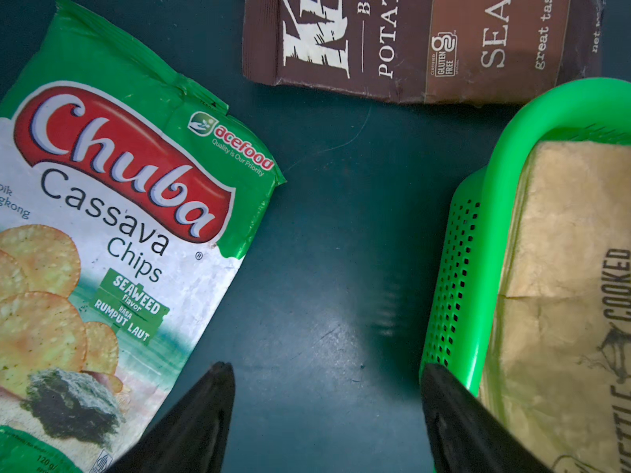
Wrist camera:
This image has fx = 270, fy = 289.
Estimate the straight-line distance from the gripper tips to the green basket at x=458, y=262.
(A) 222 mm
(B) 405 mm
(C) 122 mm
(C) 122 mm
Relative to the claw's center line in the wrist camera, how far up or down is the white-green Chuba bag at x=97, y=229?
7 mm up
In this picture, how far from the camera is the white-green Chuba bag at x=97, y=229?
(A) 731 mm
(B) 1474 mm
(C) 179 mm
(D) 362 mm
(C) 179 mm
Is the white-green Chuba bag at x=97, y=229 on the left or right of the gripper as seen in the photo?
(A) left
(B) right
(A) left
